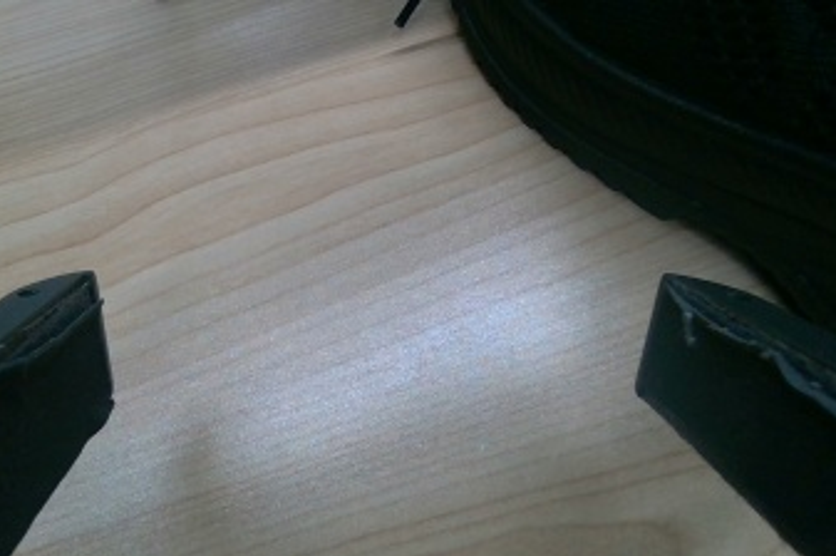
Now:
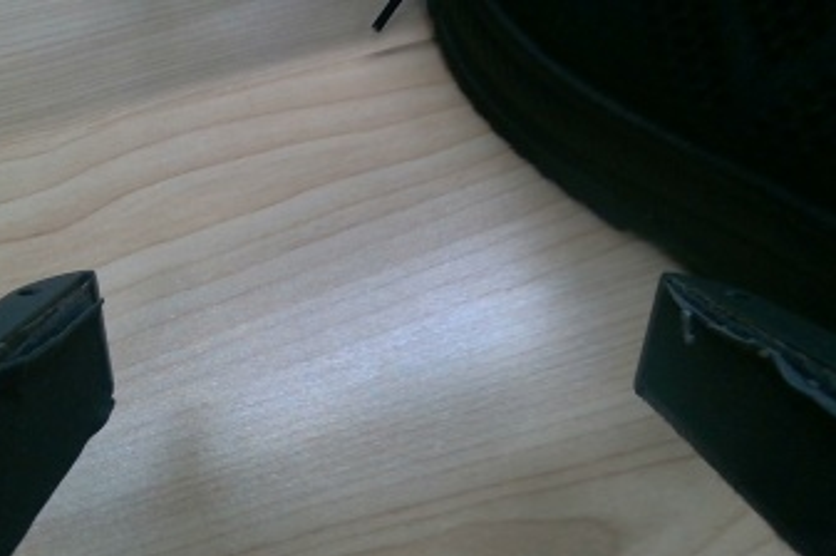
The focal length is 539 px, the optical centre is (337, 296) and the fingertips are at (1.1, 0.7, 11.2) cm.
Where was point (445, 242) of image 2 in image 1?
[480, 237]
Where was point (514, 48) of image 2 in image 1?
[546, 34]
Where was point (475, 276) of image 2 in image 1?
[513, 272]
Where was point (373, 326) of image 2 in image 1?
[409, 326]
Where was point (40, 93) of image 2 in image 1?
[69, 106]
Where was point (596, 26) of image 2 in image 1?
[636, 2]
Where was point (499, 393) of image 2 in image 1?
[544, 392]
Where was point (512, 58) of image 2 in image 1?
[544, 45]
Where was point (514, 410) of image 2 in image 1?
[561, 409]
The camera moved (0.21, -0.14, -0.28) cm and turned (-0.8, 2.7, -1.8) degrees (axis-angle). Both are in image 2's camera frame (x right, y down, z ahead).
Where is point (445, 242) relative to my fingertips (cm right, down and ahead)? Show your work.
Same point in image 1: (480, 237)
Lens distortion: small
Without the rotation = (480, 237) rotated by (0.8, -2.7, 1.8) degrees = (455, 234)
Disparity in x = 455 - 445 = 10 px
Pixels from centre = 455 - 337 = 118 px
Depth = (focal length * move right - pixels from centre * move ahead) / disparity = (539 * 0.21 - 118 * (-0.28)) / 10 = (113.19 - (-33.04)) / 10 = 146.23 / 10 = 14.6 cm
Right of the camera = (x - centre x) * depth / focal length = (445 - 337) * 14.6 / 539 = 2.9 cm
Down from the camera = (y - centre y) * depth / focal length = (242 - 296) * 14.6 / 539 = -1.5 cm
From the fingertips = (right, down, depth) - fingertips = (2.9, -1.5, 14.6) - (1.1, 0.7, 11.2) = (1.8, -2.2, 3.4) cm
Would closing now pinch that exact spot? no
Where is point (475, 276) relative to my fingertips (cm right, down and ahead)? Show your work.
Same point in image 1: (513, 272)
Lens distortion: small, but the parallax is too slight for a reliable depth
Depth by eye ≈ 13.4 cm
Right of the camera = (x - centre x) * depth / focal length = (475 - 337) * 13.4 / 539 = 3.4 cm
Down from the camera = (y - centre y) * depth / focal length = (276 - 296) * 13.4 / 539 = -0.5 cm
From the fingertips = (right, down, depth) - fingertips = (3.4, -0.5, 13.4) - (1.1, 0.7, 11.2) = (2.3, -1.2, 2.2) cm
Would closing now pinch that exact spot? no
